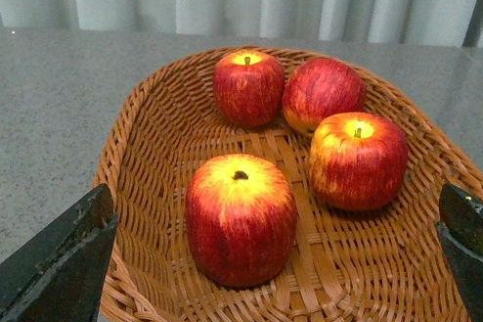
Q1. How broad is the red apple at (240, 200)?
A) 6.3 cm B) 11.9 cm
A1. A

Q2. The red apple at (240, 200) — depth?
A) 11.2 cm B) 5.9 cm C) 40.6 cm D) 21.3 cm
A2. D

